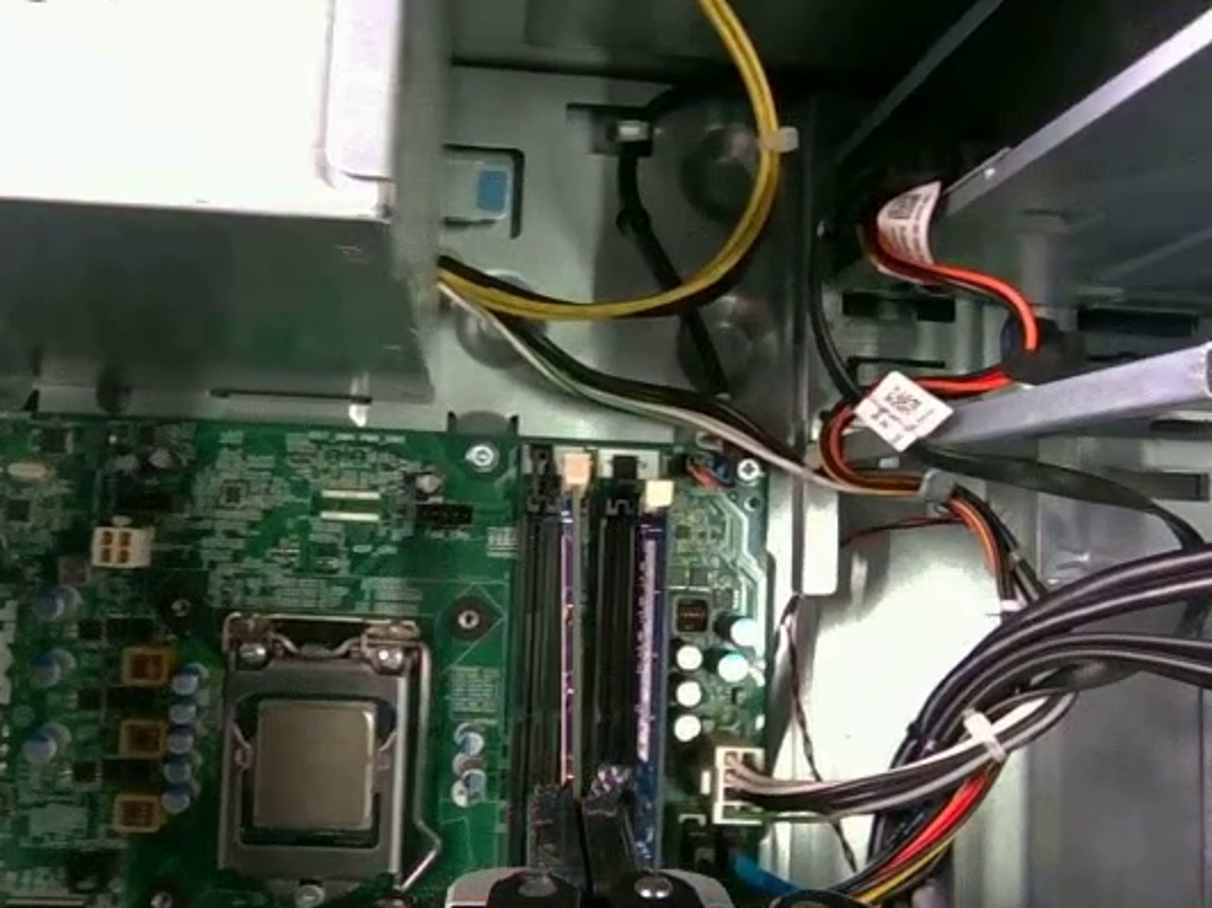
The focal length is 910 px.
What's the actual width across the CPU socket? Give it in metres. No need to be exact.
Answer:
0.05
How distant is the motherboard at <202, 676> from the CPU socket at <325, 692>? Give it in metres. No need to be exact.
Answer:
0.03
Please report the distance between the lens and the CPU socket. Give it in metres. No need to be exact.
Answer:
0.23
